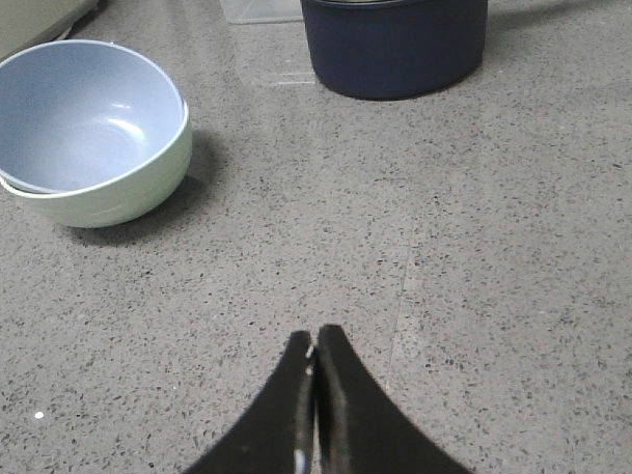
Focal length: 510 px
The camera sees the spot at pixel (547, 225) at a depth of 31 cm.
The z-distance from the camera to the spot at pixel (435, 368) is 26 cm.
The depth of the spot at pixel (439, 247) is 31 cm.
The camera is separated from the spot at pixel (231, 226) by 35 cm.
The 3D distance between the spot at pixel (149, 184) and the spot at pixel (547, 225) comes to 25 cm.
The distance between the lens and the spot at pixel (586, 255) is 29 cm.
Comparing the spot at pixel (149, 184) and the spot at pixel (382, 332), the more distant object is the spot at pixel (149, 184).
